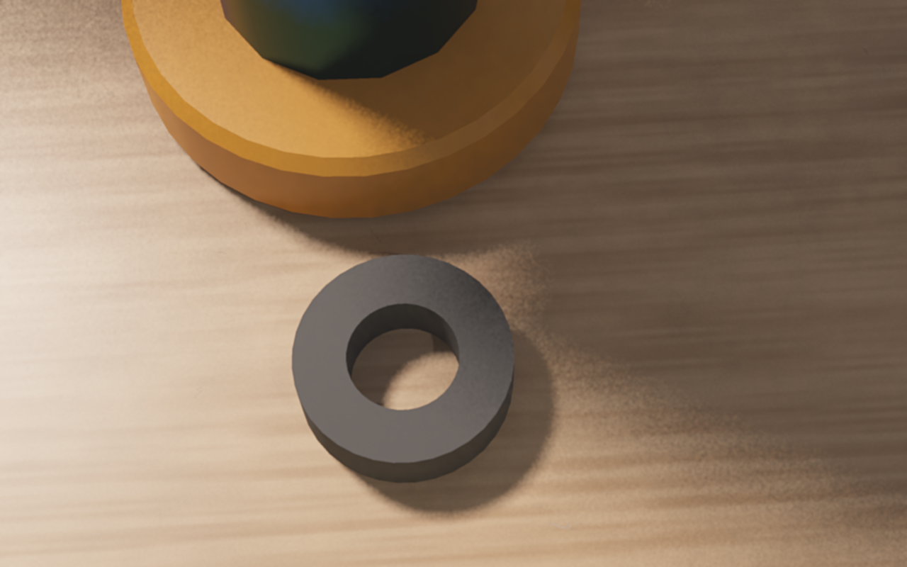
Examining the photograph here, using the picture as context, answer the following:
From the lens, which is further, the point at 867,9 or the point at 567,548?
the point at 867,9

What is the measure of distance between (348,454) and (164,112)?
12.0cm

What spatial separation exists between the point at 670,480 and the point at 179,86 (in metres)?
0.182

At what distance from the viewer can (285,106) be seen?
0.468 metres

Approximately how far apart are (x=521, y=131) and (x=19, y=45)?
167mm

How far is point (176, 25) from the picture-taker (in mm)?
480

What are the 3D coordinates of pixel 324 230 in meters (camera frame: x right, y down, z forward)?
(-0.039, -0.016, 0.491)

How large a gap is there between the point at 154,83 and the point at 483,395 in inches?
5.31

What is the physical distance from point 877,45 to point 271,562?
0.249 m

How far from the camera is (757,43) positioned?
514mm

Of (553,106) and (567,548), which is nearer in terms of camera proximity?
(567,548)

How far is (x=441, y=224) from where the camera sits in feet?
1.609

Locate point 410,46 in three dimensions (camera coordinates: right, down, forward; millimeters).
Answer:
(-12, -68, 464)

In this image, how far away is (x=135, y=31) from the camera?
0.481 metres

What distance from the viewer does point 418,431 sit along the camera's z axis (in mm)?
444

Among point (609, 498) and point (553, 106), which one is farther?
point (553, 106)

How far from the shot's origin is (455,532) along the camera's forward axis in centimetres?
45.2

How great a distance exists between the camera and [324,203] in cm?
48.0

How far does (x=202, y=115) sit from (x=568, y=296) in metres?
0.120

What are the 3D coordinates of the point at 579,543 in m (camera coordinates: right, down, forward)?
(0.035, 0.073, 0.450)

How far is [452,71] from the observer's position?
1.547 feet
